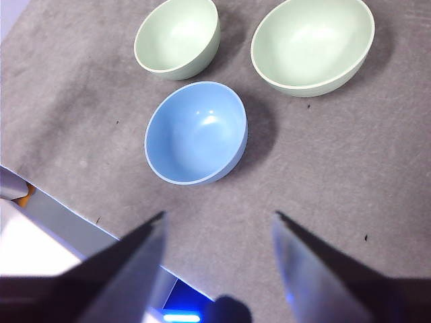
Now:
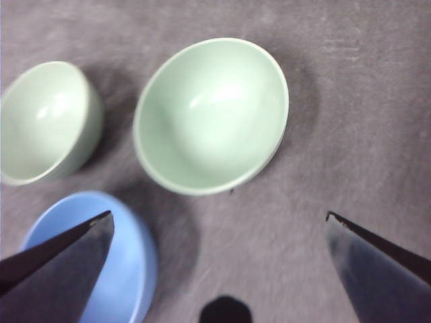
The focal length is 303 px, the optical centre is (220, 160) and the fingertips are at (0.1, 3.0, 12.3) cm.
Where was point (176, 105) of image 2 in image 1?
[280, 38]
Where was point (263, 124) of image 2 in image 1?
[346, 60]
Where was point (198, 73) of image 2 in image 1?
[303, 16]
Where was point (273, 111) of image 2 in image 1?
[356, 51]
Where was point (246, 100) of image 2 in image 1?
[335, 44]
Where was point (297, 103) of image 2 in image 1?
[375, 52]
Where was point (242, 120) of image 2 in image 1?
[327, 58]
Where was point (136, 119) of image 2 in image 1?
[252, 40]
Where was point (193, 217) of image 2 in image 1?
[274, 120]
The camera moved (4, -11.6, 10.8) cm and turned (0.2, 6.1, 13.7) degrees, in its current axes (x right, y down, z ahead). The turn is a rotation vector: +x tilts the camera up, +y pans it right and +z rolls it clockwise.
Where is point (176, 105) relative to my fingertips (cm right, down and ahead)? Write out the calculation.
Match in image 1: (280, 38)
Lens distortion: small
With the camera's turn undone = (280, 38) rotated by (-0.2, -6.1, -13.7) degrees = (217, 34)
Disparity in y = 34 - 105 = -71 px
Pixels from centre = 34 - 160 = -126 px
Depth = (focal length × move down - pixels from centre × move ahead) / disparity = (303 × (-11.6) - (-126) × 10.8) / (-71) = (-3514.8 - (-1360.8)) / (-71) = -2154 / (-71) = 30.3 cm
Right of the camera = (x - centre x) × depth / focal length = (176 - 220) × 30.3 / 303 = -4.4 cm
Down from the camera = (y - centre y) × depth / focal length = (105 - 160) × 30.3 / 303 = -5.5 cm
Offset = (right, down, depth) - fingertips = (-4.4, -5.5, 30.3) - (0.1, 3.0, 12.3) = (-4.5, -8.5, 18.0) cm
Would closing now pinch that exact spot? no
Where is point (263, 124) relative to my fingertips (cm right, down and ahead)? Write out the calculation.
Match in image 1: (346, 60)
Lens distortion: small
With the camera's turn undone = (346, 60) rotated by (-0.2, -6.1, -13.7) degrees = (284, 42)
Disparity in y = 42 - 124 = -82 px
Pixels from centre = 42 - 160 = -118 px
Depth = (focal length × move down - pixels from centre × move ahead) / disparity = (303 × (-11.6) - (-118) × 10.8) / (-82) = (-3514.8 - (-1274.4)) / (-82) = -2240.4 / (-82) = 27.3 cm
Right of the camera = (x - centre x) × depth / focal length = (263 - 220) × 27.3 / 303 = 3.9 cm
Down from the camera = (y - centre y) × depth / focal length = (124 - 160) × 27.3 / 303 = -3.2 cm
Offset = (right, down, depth) - fingertips = (3.9, -3.2, 27.3) - (0.1, 3.0, 12.3) = (3.8, -6.2, 15.0) cm
Would closing now pinch that exact spot? no
